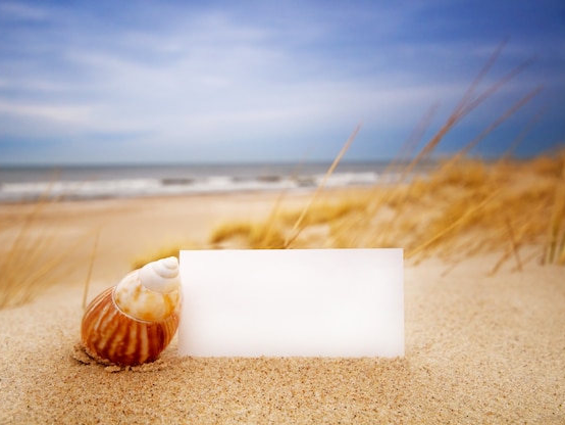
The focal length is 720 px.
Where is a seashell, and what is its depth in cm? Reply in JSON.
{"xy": [135, 316], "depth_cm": 28.1}
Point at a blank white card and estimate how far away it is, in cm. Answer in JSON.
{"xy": [293, 302], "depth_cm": 29.8}
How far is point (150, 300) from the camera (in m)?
0.279
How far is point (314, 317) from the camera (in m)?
0.298
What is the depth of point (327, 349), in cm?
30.0
